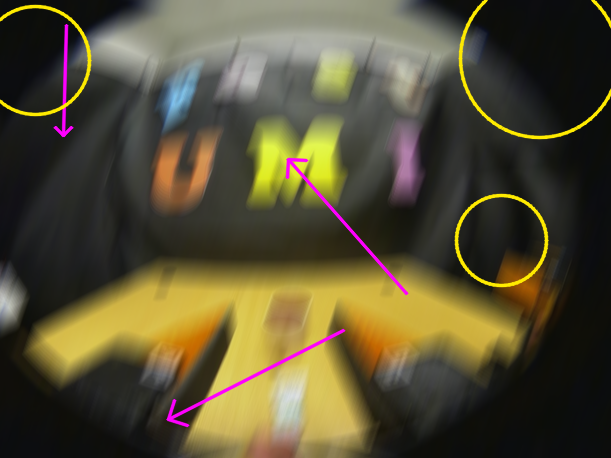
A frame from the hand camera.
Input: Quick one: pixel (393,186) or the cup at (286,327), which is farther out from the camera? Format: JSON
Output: {"value": "pixel (393,186)"}
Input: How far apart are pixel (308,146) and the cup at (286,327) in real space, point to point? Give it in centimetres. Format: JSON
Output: {"value_cm": 68.0}
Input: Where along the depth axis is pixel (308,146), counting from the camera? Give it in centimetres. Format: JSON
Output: {"value_cm": 70.9}
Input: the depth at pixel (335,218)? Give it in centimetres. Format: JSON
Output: {"value_cm": 74.7}
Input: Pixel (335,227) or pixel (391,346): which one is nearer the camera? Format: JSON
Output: {"value": "pixel (391,346)"}
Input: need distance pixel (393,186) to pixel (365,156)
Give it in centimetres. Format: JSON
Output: {"value_cm": 17.3}
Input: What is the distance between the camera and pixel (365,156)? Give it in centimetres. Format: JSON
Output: {"value_cm": 74.3}
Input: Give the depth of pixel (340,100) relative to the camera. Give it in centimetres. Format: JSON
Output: {"value_cm": 70.7}
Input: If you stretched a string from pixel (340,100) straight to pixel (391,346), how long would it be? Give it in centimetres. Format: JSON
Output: {"value_cm": 94.3}
